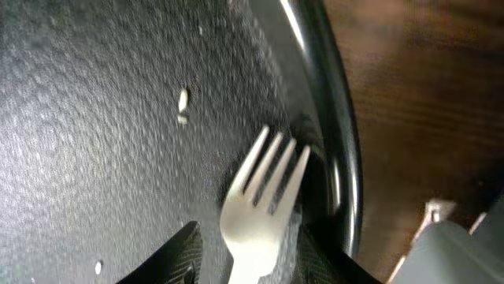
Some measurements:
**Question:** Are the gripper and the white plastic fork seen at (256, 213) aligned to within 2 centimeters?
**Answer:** yes

